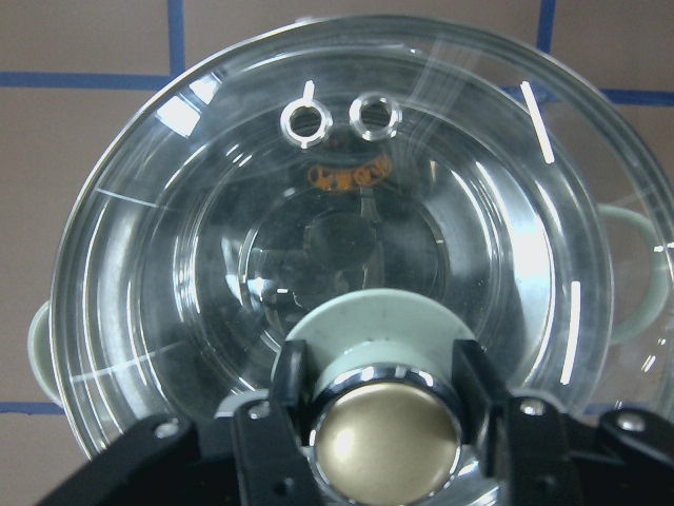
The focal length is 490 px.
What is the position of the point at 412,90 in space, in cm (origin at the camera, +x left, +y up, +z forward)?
(-2.7, 6.5, 19.8)

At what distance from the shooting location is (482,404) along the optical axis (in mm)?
116

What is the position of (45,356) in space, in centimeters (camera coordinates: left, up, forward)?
(14.4, -5.1, 23.6)

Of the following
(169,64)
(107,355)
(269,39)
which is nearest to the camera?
(269,39)

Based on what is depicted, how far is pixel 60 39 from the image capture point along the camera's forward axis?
12.53 inches

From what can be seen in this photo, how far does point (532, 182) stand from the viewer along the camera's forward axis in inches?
8.43

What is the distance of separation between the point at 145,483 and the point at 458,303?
21.4 centimetres

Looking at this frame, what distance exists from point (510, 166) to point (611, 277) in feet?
0.21

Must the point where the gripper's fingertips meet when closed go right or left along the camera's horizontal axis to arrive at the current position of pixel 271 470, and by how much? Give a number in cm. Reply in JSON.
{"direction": "left", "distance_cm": 2.4}

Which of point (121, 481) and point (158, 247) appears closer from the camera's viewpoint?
point (121, 481)

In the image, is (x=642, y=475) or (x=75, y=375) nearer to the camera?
(x=642, y=475)

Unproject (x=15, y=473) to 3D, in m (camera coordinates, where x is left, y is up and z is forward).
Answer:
(0.253, -0.171, 0.375)

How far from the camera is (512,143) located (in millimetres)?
208

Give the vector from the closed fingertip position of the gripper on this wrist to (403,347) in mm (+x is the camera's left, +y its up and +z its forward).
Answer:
(-6, 10, -11)

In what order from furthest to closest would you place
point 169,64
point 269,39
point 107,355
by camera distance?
point 169,64, point 107,355, point 269,39

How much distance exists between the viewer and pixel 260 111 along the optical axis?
0.20 metres

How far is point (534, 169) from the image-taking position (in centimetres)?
20.9

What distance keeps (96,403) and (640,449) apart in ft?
0.64

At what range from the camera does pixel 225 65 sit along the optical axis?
18.7 cm

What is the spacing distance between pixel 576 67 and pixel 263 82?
9.48 inches

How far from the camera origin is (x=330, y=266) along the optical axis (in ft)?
0.99

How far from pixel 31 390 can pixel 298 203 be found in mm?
257

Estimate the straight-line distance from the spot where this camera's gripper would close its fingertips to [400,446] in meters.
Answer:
0.03

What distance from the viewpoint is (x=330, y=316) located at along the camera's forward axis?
15.8 centimetres

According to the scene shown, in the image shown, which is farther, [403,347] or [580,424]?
[403,347]

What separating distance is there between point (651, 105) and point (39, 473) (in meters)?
0.52

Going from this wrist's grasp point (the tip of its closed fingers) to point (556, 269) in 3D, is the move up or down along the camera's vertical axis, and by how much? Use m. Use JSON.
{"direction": "up", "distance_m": 0.031}
